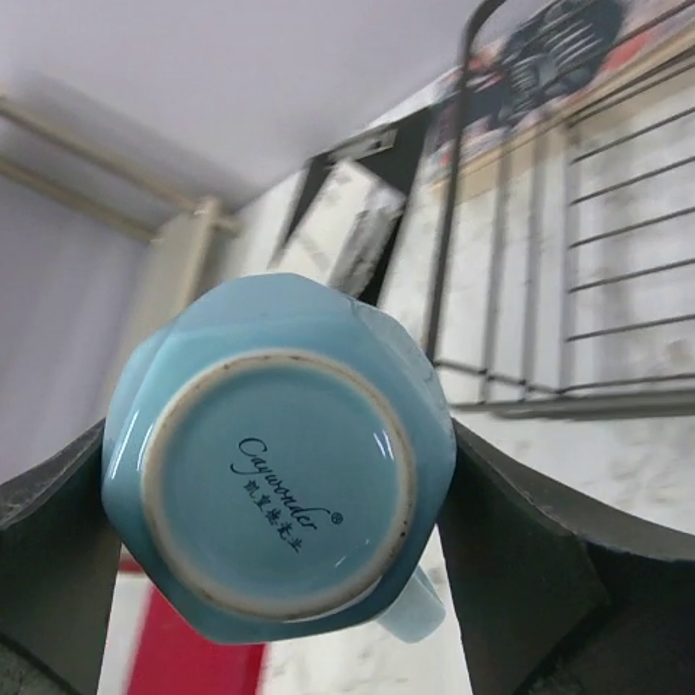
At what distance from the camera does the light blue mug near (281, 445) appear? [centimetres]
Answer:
9.4 centimetres
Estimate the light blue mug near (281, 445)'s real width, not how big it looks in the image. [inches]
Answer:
2.4 inches
